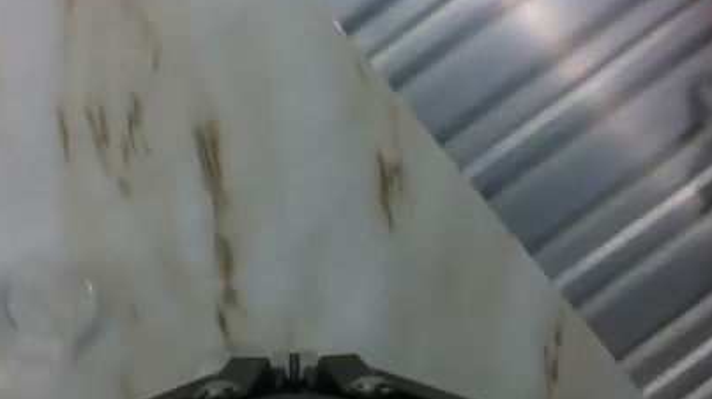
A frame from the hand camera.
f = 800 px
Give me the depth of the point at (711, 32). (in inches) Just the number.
17.2
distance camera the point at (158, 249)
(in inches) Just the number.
16.7
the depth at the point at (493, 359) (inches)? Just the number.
17.6
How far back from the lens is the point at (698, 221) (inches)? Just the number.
17.7
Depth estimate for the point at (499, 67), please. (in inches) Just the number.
16.9
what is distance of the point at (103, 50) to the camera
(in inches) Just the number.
16.0
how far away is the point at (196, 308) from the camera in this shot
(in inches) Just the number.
16.9
